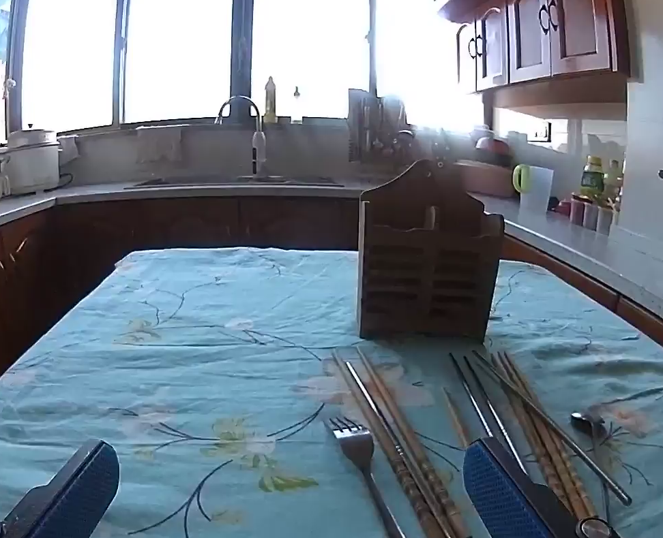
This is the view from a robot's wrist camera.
The 3D distance between the spot at pixel (444,351) and the spot at pixel (146,360) comes to 28.6 centimetres.
Along the camera's viewing axis, the spot at pixel (291,391) is 32.0 centimetres out.
Given the spot at pixel (146,360) and the spot at pixel (181,402), the farther one from the lens is the spot at pixel (146,360).
The camera is separated from the spot at pixel (474,50) by 163.5 centimetres.
Measured from the camera, the spot at pixel (141,205) is 135.7 centimetres away.
Of the two, the spot at pixel (61,206) and the spot at pixel (444,351), the one nearest the camera is the spot at pixel (444,351).
The distance of the spot at pixel (474,50) from the spot at pixel (141,205) is about 153.5 centimetres.
